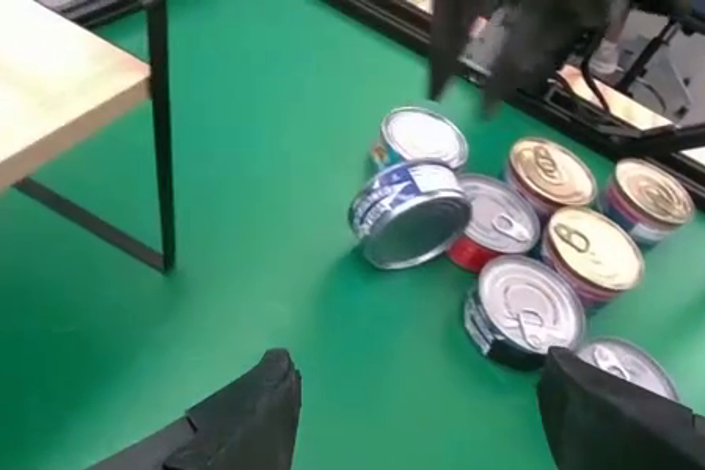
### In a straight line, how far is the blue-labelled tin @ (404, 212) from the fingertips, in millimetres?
Approx. 239 mm.

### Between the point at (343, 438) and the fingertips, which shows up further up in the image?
The fingertips.

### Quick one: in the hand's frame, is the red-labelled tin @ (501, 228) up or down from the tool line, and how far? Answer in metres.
Down 0.041 m.

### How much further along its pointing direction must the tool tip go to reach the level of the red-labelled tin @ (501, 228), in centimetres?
Approx. 31.0 cm.

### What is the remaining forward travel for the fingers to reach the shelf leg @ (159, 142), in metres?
Approx. 0.160 m.

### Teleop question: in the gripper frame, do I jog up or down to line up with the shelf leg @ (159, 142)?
Up.

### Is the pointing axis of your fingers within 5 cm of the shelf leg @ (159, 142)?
No.

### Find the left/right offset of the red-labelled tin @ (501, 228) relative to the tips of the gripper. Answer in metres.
Right 0.095 m.

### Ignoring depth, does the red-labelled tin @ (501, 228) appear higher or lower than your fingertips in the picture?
Higher.

